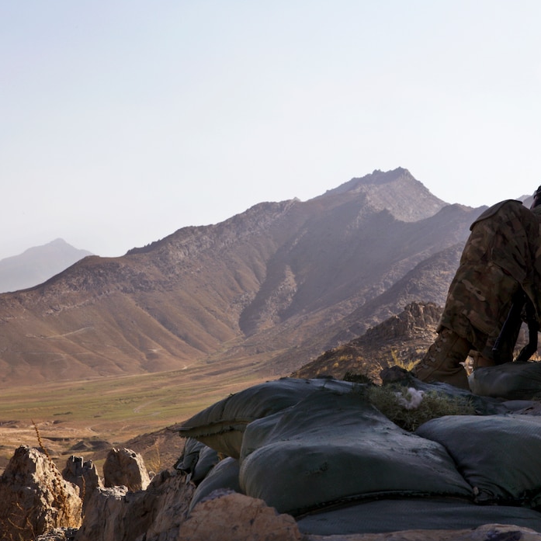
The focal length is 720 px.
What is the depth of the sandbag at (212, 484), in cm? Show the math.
Edge pixels: (189, 506), (241, 489)
True size ~ 17.3 cm
Apparent size = sqrt((241 - 189)**2 + (506 - 489)**2) = 55 px
Distance from the camera = focal length * true size / apparent size = 720 * 17.3 / 55 = 226.5 cm
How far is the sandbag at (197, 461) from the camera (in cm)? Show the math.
Edge pixels: (184, 443), (216, 465)
True size ~ 16.2 cm
Apparent size = sqrt((216 - 184)**2 + (465 - 443)**2) = 39 px
Distance from the camera = focal length * true size / apparent size = 720 * 16.2 / 39 = 299.1 cm
